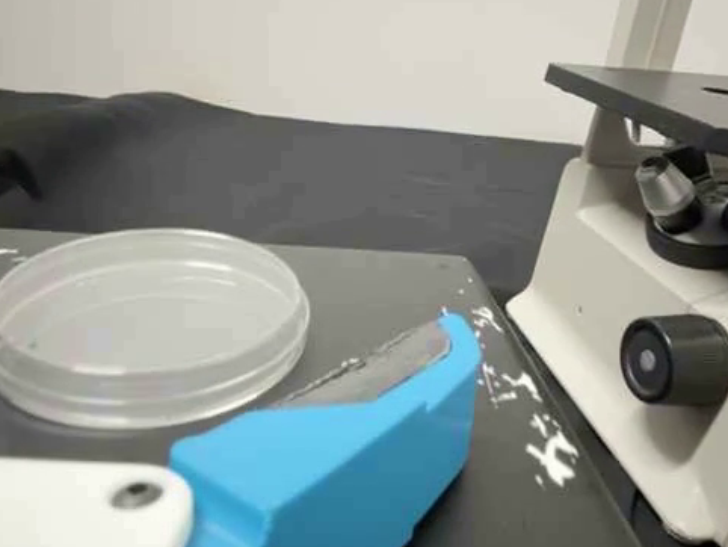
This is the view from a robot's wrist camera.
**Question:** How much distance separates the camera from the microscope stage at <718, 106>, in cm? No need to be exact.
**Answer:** 34

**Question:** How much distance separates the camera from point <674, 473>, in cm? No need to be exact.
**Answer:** 35

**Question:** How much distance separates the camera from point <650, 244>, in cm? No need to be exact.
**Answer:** 41

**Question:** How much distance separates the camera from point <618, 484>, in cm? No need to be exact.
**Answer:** 37

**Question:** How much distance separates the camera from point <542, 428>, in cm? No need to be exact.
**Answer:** 19

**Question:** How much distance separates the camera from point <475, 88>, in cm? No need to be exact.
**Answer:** 120

